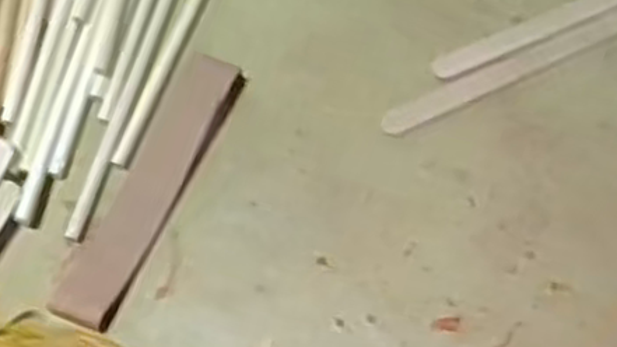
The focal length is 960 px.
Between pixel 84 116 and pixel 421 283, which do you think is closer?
pixel 421 283

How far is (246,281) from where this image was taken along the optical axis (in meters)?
0.32

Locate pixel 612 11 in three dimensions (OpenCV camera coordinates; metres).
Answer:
(0.113, -0.060, 0.353)

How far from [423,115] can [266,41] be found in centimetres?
6.4

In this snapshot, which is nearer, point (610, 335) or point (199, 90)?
point (610, 335)

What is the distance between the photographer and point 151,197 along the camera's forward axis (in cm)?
33.3

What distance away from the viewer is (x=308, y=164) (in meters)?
0.34

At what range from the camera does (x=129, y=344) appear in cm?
31.1

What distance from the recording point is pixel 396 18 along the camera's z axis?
14.04 inches

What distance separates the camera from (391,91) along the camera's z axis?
344mm

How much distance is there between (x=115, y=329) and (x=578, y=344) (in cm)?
14.8

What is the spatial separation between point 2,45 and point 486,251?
0.19 metres

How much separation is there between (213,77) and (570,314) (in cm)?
15.0

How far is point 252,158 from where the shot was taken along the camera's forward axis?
33.7cm

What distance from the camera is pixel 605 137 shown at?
330 millimetres

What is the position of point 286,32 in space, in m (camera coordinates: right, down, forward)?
(-0.008, -0.051, 0.358)

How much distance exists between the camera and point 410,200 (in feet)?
1.07

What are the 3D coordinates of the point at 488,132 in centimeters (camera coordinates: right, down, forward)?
(6.3, -1.5, 33.5)

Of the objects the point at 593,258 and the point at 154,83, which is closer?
the point at 593,258

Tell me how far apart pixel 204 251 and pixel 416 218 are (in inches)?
2.81

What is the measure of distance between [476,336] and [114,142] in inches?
5.55
